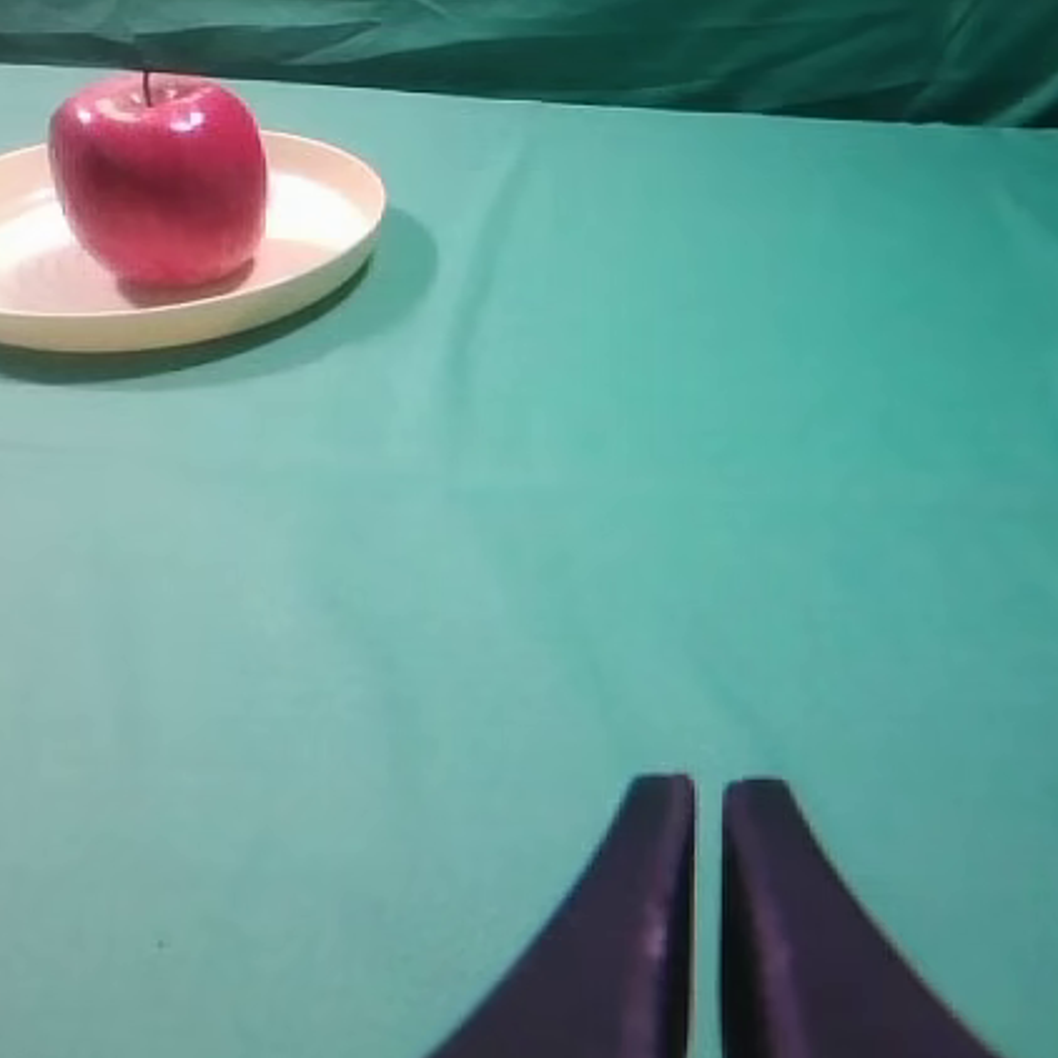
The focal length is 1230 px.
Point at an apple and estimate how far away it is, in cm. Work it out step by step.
Position in the image: (159, 164)
Endpoints: (157, 76), (157, 287)
Size in pixels = 287 − 76 = 211 px
True size ≈ 7.7 cm
Depth = focal length × true size / size in pixels = 1230 × 7.7 / 211 = 44.9 cm
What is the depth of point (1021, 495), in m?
0.40
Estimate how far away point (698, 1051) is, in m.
0.25
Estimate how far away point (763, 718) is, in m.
0.32
